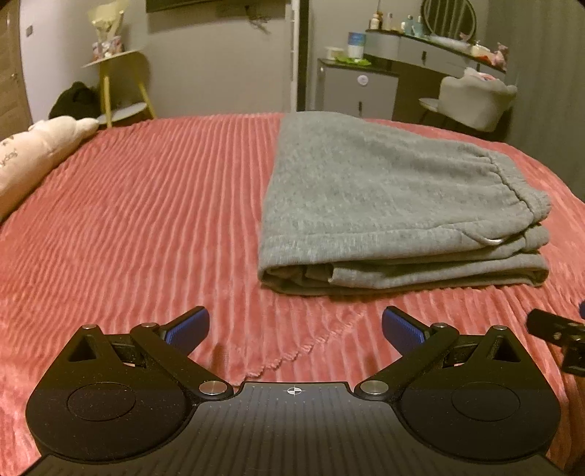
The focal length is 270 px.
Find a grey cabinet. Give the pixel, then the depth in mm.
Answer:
[357,91], 1289 mm

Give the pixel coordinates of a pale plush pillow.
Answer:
(33, 153)

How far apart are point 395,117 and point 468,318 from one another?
1.536 metres

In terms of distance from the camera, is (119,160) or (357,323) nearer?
(357,323)

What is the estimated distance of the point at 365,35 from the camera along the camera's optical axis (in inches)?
50.19

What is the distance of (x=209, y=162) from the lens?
0.395 m

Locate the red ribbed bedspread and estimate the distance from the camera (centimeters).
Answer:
[146, 219], 29.2 centimeters

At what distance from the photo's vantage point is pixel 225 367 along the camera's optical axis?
178 mm

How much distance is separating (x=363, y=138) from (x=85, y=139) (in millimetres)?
634

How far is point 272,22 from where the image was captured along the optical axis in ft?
4.426

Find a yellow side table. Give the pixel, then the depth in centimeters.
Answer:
(117, 84), 149.7 centimeters

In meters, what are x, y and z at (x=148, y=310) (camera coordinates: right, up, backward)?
(-0.123, -0.055, -0.207)

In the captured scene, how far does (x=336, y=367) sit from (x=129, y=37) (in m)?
2.264

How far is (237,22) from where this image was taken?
133.1 cm

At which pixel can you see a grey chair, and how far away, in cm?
[475, 100], 102.6 cm

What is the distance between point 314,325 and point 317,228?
0.084 m

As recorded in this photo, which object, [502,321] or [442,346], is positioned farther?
[502,321]

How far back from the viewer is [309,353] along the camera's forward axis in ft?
0.628

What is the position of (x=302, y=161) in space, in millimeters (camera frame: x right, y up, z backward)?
(11, 98, -309)

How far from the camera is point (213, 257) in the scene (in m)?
0.253

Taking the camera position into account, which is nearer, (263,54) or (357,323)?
(357,323)

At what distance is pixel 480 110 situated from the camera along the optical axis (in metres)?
1.049
